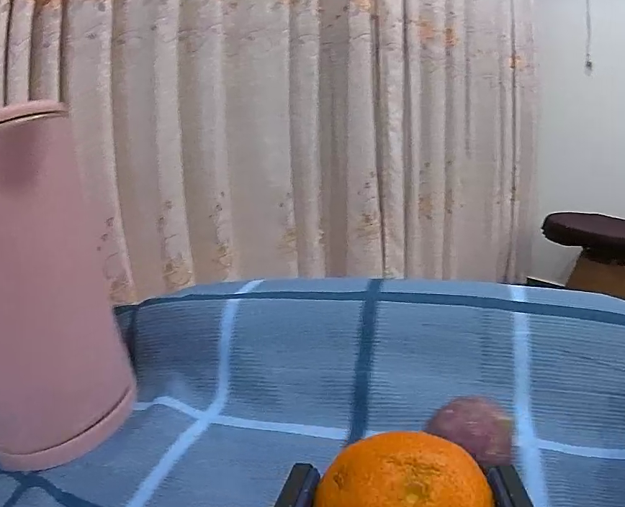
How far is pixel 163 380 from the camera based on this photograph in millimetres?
330

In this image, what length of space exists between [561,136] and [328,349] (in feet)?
8.050

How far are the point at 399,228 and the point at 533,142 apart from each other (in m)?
1.221

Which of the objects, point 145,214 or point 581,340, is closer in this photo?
point 581,340

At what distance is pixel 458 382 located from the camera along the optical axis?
26.1 cm

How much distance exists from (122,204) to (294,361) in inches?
30.40

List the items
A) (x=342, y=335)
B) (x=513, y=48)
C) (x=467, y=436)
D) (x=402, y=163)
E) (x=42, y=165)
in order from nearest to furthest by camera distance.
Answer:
(x=467, y=436) < (x=42, y=165) < (x=342, y=335) < (x=402, y=163) < (x=513, y=48)

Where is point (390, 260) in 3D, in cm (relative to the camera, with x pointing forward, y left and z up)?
(151.8, -26.8, -2.3)

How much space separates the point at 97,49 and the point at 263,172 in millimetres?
558

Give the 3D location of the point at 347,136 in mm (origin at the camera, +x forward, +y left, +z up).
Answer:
(1312, -93, 358)

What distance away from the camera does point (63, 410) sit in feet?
0.815

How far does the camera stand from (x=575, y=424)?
22.4 cm

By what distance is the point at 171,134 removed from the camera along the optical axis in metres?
0.940

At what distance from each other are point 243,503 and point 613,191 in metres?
2.538

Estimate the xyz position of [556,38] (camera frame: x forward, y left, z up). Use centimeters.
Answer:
(205.4, -127.1, 133.0)

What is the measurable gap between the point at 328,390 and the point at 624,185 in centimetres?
243.8

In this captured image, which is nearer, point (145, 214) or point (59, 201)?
point (59, 201)

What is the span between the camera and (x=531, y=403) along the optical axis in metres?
0.242

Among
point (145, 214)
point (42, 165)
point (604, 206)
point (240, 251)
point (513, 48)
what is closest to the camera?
point (42, 165)

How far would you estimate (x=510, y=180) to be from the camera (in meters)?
2.111

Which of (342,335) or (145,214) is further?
(145,214)

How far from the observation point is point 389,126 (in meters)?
1.408

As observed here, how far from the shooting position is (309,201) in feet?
4.233
